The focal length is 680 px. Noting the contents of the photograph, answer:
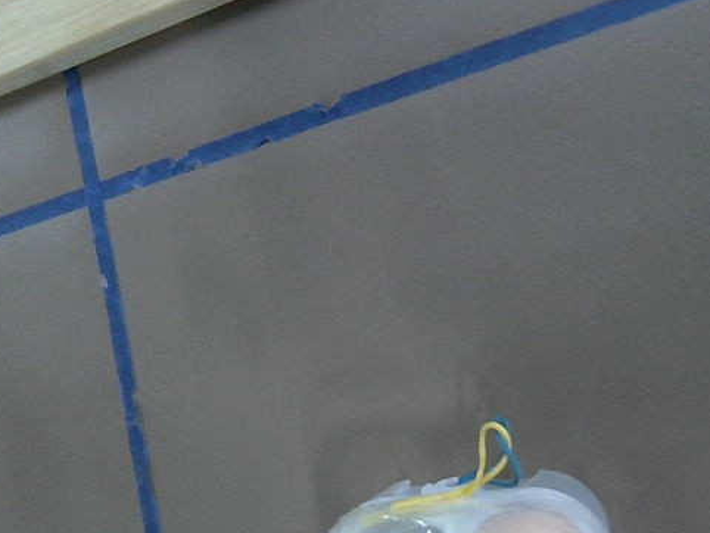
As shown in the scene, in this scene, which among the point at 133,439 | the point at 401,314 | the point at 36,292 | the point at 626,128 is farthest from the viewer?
the point at 36,292

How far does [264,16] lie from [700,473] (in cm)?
26.1

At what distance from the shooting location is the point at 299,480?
11.87 inches

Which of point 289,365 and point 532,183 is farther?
point 289,365

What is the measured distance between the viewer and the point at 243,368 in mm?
312

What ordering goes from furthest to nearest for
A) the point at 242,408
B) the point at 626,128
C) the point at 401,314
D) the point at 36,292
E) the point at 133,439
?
1. the point at 36,292
2. the point at 133,439
3. the point at 242,408
4. the point at 401,314
5. the point at 626,128

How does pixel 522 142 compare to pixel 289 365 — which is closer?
pixel 522 142

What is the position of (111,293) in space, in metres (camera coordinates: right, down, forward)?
(-0.121, 0.014, 0.339)

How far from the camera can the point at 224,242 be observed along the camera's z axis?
1.040ft

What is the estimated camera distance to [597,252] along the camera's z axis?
0.857 ft

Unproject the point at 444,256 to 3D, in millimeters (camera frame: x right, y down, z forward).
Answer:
(37, -4, 282)

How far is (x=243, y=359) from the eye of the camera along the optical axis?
312 mm

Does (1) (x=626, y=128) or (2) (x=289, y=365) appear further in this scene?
(2) (x=289, y=365)

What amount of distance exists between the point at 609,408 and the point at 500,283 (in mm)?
63

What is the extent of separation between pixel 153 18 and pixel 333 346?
0.570ft

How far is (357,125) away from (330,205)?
3.6 cm

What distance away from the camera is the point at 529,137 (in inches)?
10.66

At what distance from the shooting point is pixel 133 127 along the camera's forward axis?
1.099ft

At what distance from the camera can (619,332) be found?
0.845ft

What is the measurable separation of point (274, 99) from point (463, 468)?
0.593ft

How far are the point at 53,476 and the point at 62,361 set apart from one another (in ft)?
0.196

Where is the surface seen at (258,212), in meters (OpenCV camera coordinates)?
(-0.044, -0.025, 0.311)

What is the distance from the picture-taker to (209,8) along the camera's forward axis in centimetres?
31.8
